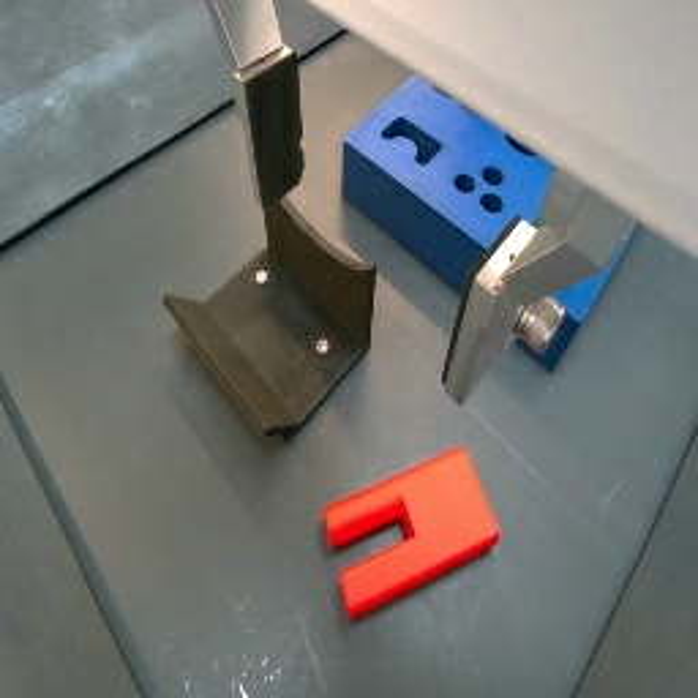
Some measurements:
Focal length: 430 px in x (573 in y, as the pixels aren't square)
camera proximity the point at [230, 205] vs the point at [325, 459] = the point at [325, 459]
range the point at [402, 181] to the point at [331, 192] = 9.1 centimetres
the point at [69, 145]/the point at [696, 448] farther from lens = the point at [69, 145]
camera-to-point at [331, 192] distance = 42.3 centimetres
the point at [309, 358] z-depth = 33.2 centimetres
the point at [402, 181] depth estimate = 35.7 centimetres
